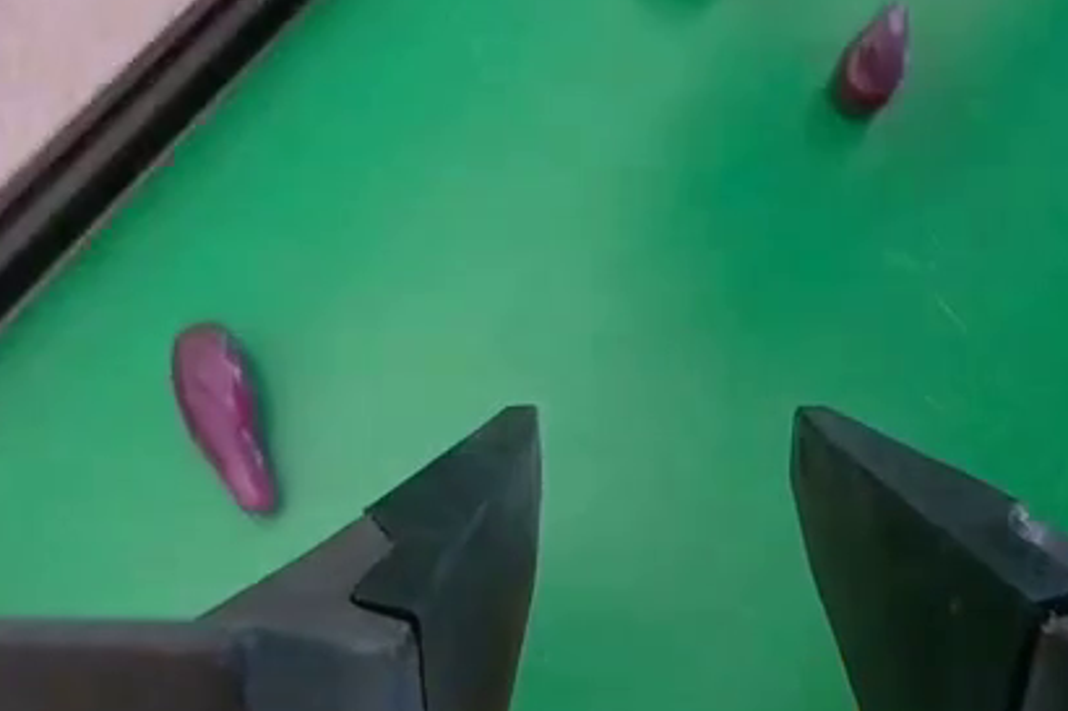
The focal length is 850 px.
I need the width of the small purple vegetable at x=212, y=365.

20 millimetres.

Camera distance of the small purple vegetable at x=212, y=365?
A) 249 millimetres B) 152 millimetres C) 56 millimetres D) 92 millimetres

A

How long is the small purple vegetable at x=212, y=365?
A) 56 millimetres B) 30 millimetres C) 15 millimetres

A

